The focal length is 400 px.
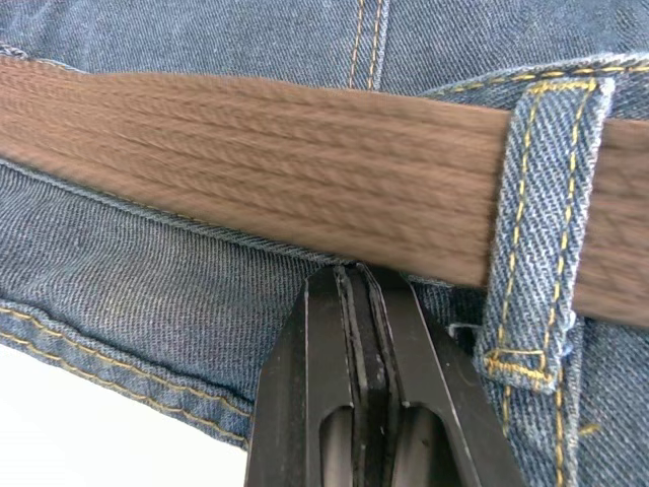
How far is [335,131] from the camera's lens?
8.0 cm

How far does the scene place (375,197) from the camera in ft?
0.254

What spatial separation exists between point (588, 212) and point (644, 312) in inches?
0.73

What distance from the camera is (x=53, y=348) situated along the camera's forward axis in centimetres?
9.5

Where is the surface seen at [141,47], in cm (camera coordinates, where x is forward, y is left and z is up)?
(12.4, 5.8, 6.2)

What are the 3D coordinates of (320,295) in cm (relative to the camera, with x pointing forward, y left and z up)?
(7.5, 0.1, -1.0)

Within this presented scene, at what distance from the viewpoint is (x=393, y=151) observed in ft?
0.251

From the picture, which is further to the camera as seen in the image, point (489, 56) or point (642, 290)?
point (489, 56)

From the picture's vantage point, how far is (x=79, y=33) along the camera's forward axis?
0.427 ft

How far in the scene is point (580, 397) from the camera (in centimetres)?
7.3

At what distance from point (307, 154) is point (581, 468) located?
82 mm

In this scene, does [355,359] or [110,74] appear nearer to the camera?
[355,359]

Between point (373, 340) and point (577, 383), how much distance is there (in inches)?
1.60

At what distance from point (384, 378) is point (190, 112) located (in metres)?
0.073

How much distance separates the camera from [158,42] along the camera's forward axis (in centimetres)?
12.2

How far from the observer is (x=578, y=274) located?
0.068 m

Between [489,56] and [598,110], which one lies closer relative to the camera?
[598,110]

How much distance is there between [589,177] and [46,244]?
129 mm

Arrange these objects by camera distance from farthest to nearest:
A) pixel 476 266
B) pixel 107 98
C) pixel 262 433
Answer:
pixel 107 98 > pixel 476 266 > pixel 262 433

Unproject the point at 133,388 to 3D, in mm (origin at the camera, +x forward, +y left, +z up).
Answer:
(91, 45, -34)

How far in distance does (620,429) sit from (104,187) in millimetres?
124

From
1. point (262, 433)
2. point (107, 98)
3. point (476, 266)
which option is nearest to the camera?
point (262, 433)

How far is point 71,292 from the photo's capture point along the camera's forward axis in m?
0.100
